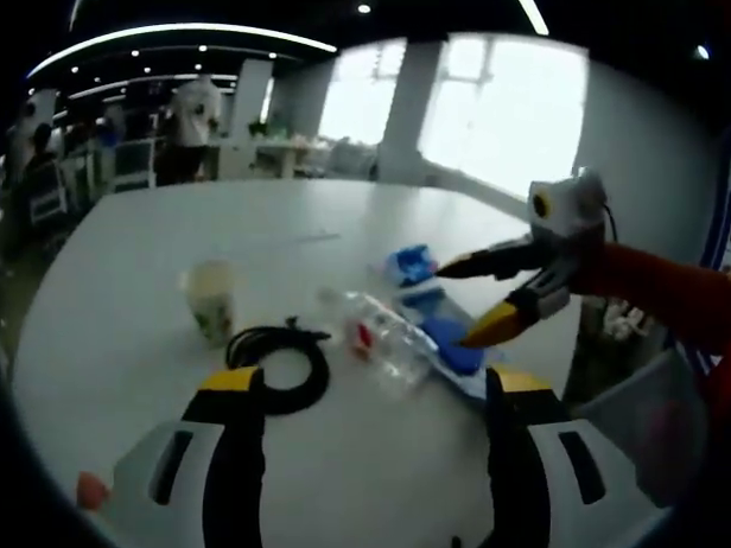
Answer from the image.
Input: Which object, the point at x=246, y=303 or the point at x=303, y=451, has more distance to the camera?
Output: point at x=246, y=303
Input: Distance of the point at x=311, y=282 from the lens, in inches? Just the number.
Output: 16.0
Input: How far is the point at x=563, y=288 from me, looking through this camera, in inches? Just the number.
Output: 5.9
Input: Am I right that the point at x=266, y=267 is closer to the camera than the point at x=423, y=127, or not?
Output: Yes
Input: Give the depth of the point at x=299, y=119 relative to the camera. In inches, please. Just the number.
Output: 175.1
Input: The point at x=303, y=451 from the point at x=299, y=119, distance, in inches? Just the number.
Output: 220.9
